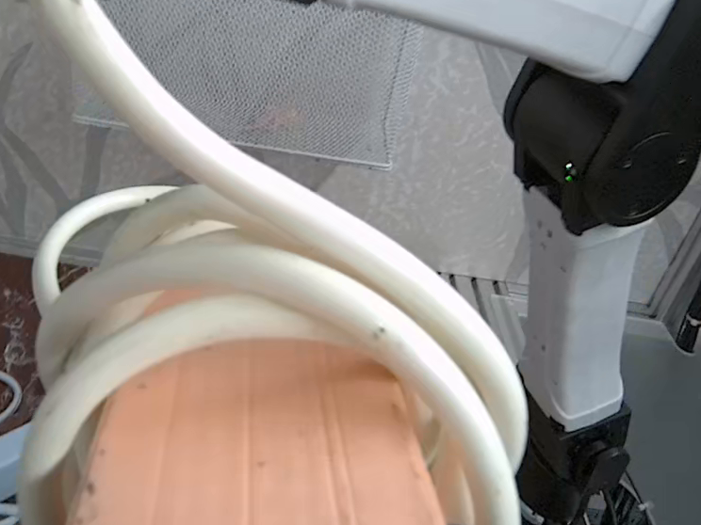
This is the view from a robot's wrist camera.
Find the distance between the point at (533, 251) and the camera. (in cm) Round it. -> 45cm
How far from the point at (533, 251) is the point at (700, 92) (cm)? Round it. -> 14cm
What is the distance between the camera and the point at (385, 513) (cm)? Round it. -> 9cm
Roughly how far is the point at (251, 332) from the point at (162, 105) in the actual scene (cm)? Round it. -> 4cm
What distance separates the point at (251, 332) from the camera (cm)? Round it. -> 10cm
Of the point at (443, 105) and the point at (162, 105), which has the smaller depth? -> the point at (162, 105)
How far away from the viewer does the point at (212, 246) sit (cm)? Round it. -> 10cm
